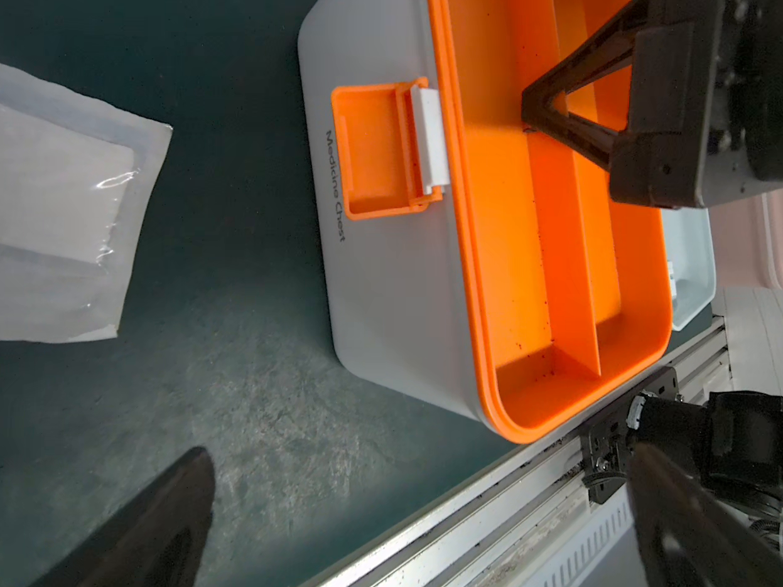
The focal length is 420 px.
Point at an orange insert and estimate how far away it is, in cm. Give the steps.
Pixel: (373, 112)
Edges: (378, 85), (394, 214)
Size in pixels = sqrt((394 - 378)**2 + (214 - 85)**2) = 130 px
True size ~ 4.2 cm
Distance from the camera = focal length * true size / size in pixels = 420 * 4.2 / 130 = 13.6 cm
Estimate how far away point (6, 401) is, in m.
0.16
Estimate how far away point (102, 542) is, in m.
0.07
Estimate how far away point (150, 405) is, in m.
0.19
